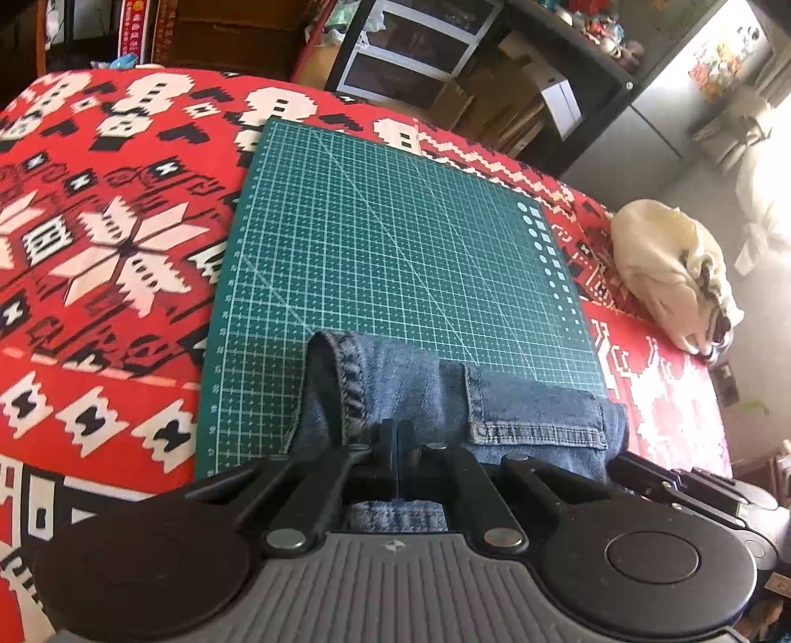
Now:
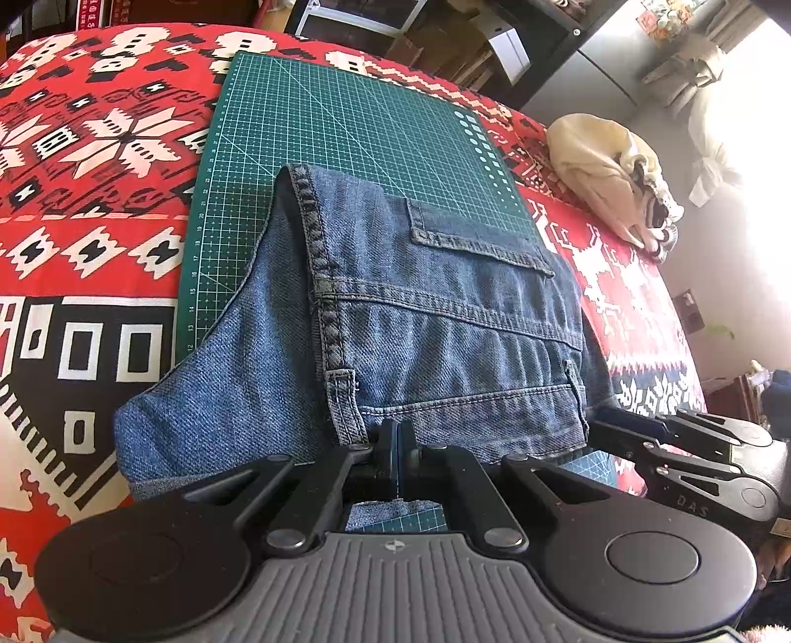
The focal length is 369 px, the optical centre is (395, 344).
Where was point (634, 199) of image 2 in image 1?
[698, 309]
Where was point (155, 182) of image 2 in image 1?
[160, 326]
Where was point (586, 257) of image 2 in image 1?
[643, 382]
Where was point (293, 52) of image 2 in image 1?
[337, 119]
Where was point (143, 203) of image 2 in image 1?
[145, 358]
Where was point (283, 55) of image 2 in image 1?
[324, 125]
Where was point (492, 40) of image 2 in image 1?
[545, 92]
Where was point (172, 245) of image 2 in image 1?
[182, 427]
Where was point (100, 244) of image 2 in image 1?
[98, 413]
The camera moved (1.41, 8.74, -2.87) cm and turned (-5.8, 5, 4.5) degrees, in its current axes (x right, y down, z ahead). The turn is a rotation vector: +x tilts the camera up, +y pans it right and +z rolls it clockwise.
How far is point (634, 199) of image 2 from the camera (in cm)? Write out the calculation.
Same point in image 1: (698, 309)
Lens distortion: too large to triangulate
Depth ≈ 38.8 cm
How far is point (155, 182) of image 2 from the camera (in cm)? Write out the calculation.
Same point in image 1: (160, 326)
Lens distortion: too large to triangulate
Depth ≈ 18.0 cm
